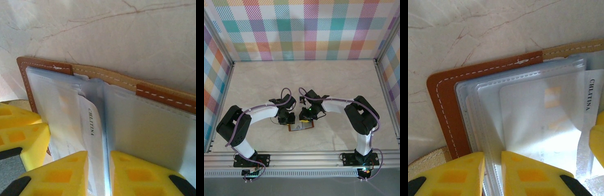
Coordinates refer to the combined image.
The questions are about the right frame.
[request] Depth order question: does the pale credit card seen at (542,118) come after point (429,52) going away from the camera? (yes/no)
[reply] Yes
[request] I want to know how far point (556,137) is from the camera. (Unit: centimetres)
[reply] 9.6 cm
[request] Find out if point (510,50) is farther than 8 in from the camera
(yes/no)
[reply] No
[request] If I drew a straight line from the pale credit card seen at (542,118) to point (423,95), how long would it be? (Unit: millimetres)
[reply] 62 mm
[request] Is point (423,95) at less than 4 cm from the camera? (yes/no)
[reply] No
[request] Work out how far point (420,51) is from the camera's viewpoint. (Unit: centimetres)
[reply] 6.6 cm
